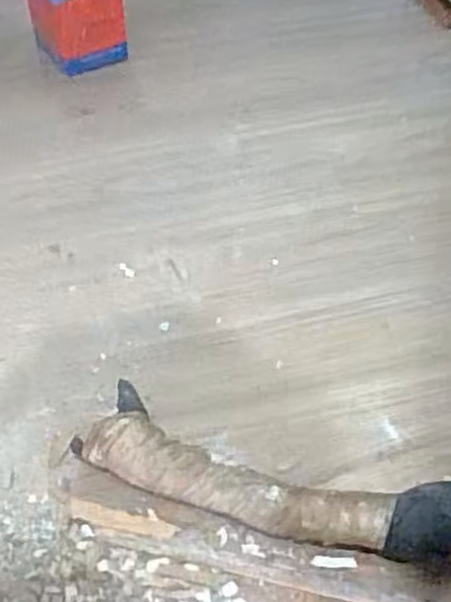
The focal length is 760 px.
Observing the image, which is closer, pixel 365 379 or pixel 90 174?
pixel 365 379

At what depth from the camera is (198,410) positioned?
0.635 meters

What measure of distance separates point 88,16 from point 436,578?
75.7 centimetres

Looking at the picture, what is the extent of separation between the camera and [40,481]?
23.06 inches

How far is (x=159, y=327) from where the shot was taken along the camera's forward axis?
2.278 ft

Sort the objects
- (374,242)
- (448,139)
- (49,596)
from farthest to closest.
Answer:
(448,139), (374,242), (49,596)

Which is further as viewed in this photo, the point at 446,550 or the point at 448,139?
the point at 448,139

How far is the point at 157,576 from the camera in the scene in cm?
52.9

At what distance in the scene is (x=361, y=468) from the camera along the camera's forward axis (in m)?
0.602

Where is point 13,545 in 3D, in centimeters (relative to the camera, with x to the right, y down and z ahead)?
(-15.6, 18.0, 54.9)

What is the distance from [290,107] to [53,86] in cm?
30.3

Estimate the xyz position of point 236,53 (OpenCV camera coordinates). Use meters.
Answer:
(0.014, -0.355, 1.090)

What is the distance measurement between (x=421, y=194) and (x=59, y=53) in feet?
1.686

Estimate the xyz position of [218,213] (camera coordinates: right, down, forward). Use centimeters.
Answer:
(-0.8, -9.2, 79.7)

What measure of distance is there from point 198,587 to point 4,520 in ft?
0.513

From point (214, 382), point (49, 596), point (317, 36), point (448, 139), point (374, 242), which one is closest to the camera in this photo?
point (49, 596)

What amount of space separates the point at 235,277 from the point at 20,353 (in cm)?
21.7

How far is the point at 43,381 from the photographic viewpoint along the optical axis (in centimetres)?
65.0

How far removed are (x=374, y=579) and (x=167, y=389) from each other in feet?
0.726

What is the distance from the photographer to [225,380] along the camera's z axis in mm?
655

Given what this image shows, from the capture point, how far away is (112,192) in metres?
0.826

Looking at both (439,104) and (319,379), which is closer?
(319,379)

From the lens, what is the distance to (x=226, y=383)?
0.652 meters
